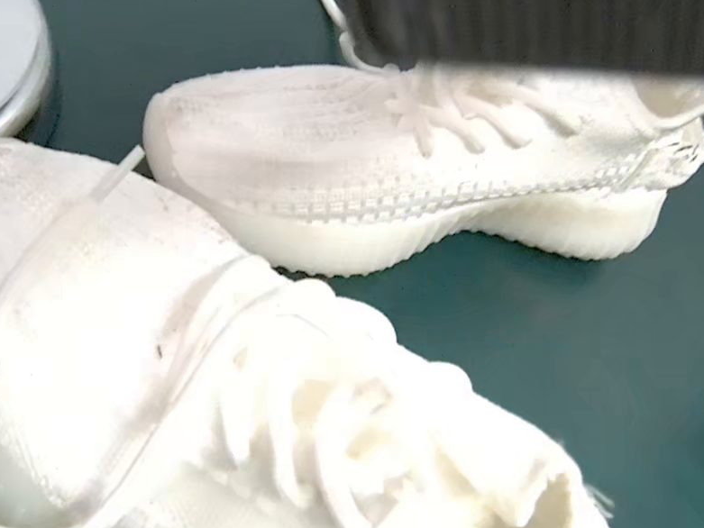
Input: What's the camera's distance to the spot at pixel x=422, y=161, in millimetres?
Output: 212 mm.
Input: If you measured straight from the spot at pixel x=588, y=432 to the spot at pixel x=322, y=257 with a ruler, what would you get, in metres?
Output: It's about 0.123 m.
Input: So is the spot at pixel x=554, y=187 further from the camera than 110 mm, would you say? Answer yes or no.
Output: Yes
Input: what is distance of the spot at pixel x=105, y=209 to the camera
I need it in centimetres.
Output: That's 16.4 cm.
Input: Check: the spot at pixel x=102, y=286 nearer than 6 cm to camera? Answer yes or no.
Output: No
